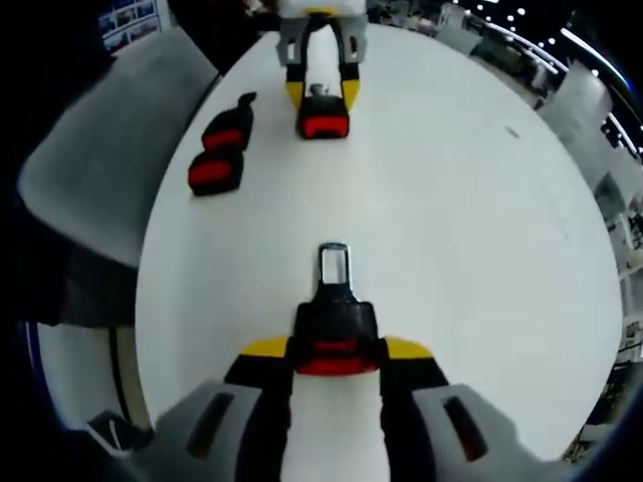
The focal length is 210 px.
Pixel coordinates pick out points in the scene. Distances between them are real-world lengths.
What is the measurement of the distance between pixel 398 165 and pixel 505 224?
0.15 metres

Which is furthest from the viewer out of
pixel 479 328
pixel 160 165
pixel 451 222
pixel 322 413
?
pixel 160 165

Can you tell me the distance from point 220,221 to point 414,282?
0.551 feet

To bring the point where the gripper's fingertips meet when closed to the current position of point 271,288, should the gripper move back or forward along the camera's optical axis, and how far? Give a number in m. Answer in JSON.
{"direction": "forward", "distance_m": 0.022}

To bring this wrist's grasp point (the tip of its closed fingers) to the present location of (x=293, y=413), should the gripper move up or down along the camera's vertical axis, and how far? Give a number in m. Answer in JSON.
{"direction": "down", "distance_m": 0.054}

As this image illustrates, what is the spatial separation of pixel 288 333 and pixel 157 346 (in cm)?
12.0

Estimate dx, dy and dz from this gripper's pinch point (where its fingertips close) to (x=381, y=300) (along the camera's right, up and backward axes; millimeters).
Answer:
(35, 22, -21)

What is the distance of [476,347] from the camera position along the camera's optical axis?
130 mm

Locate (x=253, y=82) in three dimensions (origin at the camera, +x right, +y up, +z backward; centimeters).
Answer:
(-13.3, 29.6, -28.5)

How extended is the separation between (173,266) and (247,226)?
0.257ft

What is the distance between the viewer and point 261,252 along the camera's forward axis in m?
0.16

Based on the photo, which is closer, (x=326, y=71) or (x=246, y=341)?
(x=246, y=341)

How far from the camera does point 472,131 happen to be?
9.94 inches

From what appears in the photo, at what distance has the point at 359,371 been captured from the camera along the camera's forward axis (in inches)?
4.15

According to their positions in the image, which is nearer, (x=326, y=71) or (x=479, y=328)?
(x=479, y=328)

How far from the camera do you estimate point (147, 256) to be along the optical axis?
0.15 metres

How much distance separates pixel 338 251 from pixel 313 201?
0.05m

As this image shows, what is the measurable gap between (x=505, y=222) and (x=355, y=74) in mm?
242

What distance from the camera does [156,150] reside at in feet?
0.65

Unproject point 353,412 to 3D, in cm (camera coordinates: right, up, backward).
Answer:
(1.8, -11.6, -11.3)

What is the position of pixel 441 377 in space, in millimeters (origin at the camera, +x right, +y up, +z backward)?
(45, -51, -62)

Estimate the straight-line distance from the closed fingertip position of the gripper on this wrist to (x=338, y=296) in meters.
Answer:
0.03

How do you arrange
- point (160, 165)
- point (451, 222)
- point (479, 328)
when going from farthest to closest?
point (160, 165), point (451, 222), point (479, 328)

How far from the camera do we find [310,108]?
0.19m

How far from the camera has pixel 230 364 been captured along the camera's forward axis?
12.3cm

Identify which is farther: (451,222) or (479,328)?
(451,222)

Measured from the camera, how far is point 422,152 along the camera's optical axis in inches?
8.38
